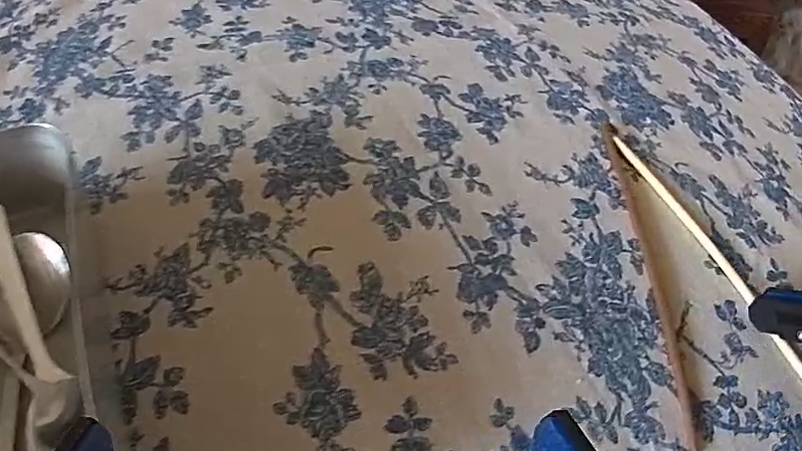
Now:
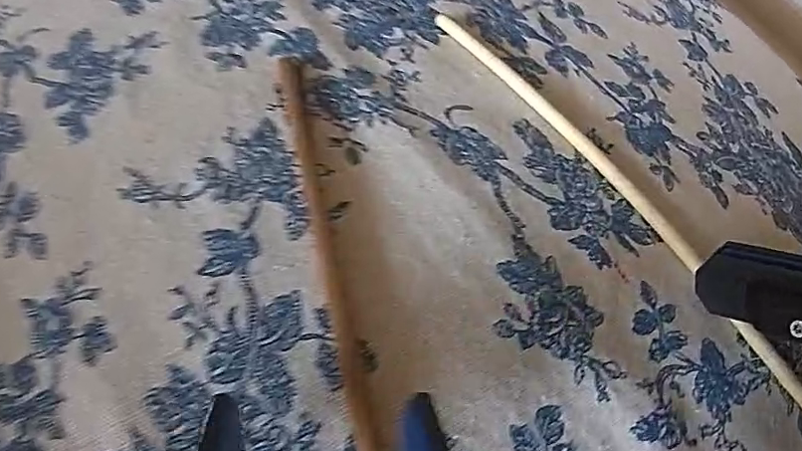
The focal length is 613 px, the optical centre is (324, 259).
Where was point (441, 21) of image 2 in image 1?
[669, 116]
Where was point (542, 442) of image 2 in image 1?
[728, 314]
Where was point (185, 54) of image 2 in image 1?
[540, 110]
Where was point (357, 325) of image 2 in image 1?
[646, 250]
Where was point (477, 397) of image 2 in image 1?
[699, 289]
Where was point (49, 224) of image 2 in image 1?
[489, 180]
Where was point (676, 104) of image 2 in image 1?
[792, 179]
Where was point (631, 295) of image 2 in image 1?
[765, 263]
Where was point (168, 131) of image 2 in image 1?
[543, 149]
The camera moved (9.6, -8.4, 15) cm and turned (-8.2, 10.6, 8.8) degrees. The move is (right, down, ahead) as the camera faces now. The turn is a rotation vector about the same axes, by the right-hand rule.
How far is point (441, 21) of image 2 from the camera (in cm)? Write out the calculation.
Match in image 1: (669, 116)
Lens distortion: too large to triangulate
Depth ≈ 21.8 cm
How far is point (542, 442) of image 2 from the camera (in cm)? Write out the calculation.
Match in image 1: (728, 314)
Lens distortion: too large to triangulate
Depth ≈ 14.0 cm
